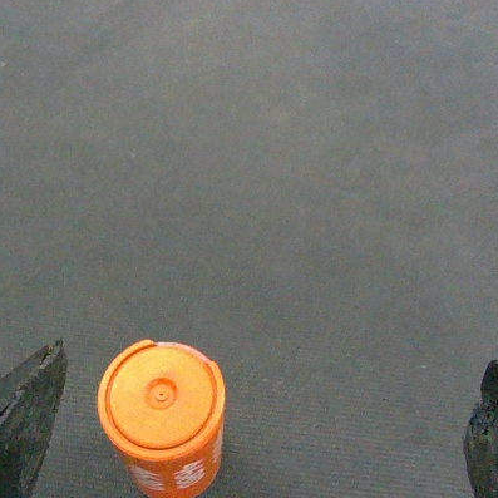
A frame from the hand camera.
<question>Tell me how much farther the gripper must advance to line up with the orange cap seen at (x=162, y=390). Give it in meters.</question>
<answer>0.057 m.</answer>
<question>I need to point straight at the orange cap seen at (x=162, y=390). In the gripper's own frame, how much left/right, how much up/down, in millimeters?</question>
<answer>Left: 27 mm, down: 68 mm.</answer>
